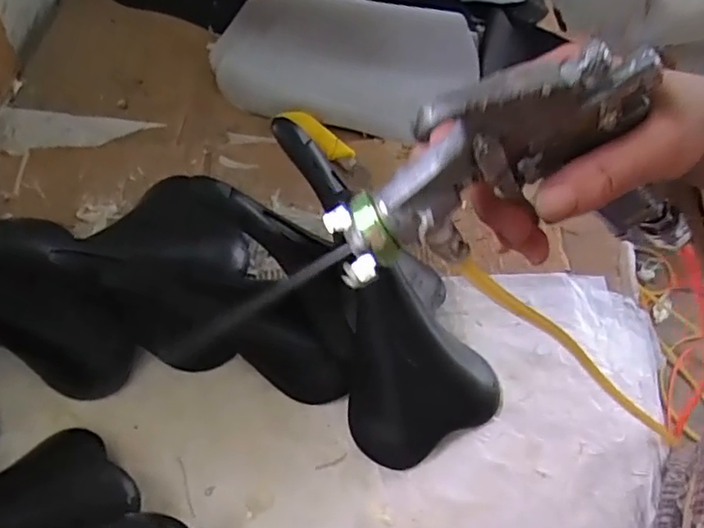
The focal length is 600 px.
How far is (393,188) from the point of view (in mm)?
241

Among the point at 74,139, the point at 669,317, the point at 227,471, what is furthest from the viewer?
the point at 669,317

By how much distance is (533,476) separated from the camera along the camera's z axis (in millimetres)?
561

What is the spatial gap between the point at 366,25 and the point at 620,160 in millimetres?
696

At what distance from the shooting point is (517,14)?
98.4cm

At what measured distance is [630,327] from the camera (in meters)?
0.676

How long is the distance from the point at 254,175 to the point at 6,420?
36.9 cm

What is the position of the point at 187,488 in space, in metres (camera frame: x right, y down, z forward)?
(-0.147, 0.201, 0.552)

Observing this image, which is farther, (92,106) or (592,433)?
(92,106)

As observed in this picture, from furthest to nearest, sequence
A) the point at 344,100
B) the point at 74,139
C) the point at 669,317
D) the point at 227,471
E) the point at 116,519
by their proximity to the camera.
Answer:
the point at 669,317
the point at 344,100
the point at 74,139
the point at 227,471
the point at 116,519

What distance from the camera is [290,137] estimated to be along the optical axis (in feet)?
1.824

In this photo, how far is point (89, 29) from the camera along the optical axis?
0.924 meters

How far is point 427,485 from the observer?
0.556m

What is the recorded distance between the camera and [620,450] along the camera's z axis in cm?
58.2

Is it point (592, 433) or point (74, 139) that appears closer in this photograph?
point (592, 433)

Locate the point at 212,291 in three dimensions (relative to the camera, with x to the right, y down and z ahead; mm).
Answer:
(-136, 27, 601)

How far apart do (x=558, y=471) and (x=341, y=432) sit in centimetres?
21.0

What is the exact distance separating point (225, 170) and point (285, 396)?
314 mm

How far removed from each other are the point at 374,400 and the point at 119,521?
0.779 ft

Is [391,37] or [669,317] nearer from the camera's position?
[391,37]

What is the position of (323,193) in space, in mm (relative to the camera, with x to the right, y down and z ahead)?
(-27, -67, 575)

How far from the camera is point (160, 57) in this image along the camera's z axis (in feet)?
2.856

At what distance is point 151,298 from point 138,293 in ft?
0.038
